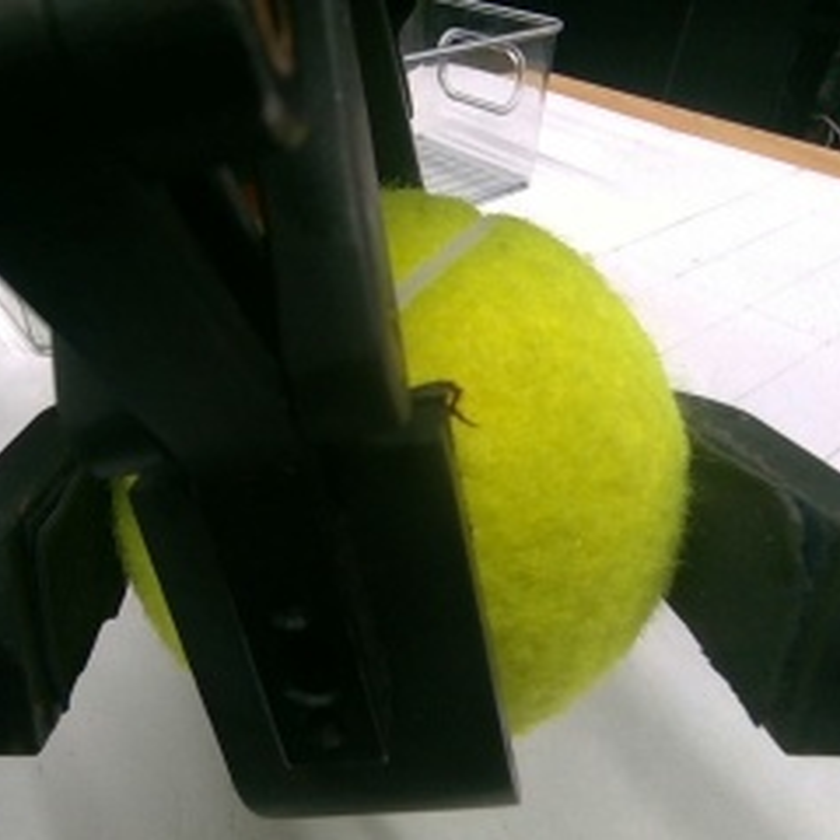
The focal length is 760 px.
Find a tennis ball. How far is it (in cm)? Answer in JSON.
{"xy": [523, 334], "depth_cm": 6.4}
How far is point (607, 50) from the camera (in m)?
1.182
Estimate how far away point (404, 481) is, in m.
0.046
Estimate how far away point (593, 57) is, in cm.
118.0
